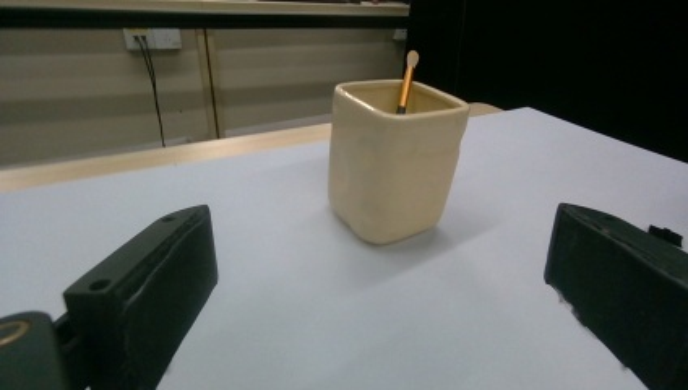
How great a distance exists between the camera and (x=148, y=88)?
1217 millimetres

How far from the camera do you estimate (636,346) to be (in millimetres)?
61

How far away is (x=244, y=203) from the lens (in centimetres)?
31.9

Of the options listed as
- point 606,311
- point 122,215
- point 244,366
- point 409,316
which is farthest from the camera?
point 122,215

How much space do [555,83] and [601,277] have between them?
1.222 meters

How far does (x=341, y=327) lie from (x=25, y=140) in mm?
1350

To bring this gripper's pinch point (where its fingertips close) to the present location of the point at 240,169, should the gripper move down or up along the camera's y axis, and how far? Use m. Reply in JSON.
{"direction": "up", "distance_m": 0.033}

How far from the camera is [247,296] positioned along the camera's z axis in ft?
0.755

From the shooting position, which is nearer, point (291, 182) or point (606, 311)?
point (606, 311)

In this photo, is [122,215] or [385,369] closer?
[385,369]

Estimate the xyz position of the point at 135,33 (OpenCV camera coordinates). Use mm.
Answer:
(-667, -516, 1116)

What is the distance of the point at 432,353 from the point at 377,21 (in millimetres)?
1196

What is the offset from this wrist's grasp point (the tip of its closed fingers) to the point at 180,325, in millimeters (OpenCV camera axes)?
(-44, 20, -41)

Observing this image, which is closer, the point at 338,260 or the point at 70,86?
the point at 338,260

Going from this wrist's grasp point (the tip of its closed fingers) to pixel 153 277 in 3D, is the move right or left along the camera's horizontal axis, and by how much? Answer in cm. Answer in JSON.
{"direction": "left", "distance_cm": 4.5}

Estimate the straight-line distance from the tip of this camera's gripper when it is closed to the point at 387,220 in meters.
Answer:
0.149

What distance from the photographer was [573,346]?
214 mm

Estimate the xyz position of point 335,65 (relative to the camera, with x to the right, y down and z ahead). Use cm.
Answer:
(-3.9, -58.9, 160.7)

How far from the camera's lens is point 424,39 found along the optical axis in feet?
4.403

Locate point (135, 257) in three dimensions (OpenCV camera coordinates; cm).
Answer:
(-3.7, 1.1, 6.2)

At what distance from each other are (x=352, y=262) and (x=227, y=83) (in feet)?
4.284

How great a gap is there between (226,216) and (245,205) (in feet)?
0.075

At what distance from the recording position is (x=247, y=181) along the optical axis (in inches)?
13.84

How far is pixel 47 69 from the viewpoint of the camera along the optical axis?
1045 millimetres

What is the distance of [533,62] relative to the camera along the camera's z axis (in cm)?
112.8

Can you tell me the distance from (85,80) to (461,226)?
1281 millimetres

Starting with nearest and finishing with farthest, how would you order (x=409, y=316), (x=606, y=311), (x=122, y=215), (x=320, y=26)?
1. (x=606, y=311)
2. (x=409, y=316)
3. (x=122, y=215)
4. (x=320, y=26)
